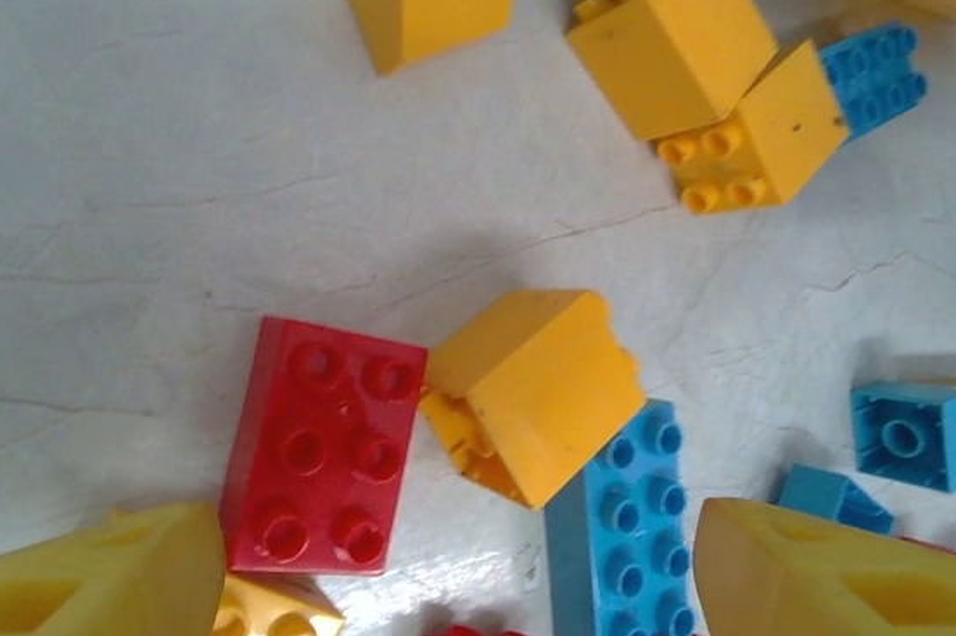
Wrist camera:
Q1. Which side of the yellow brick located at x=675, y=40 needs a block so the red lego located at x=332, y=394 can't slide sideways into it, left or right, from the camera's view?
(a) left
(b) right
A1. a

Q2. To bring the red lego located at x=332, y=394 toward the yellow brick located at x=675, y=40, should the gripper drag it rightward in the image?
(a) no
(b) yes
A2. b

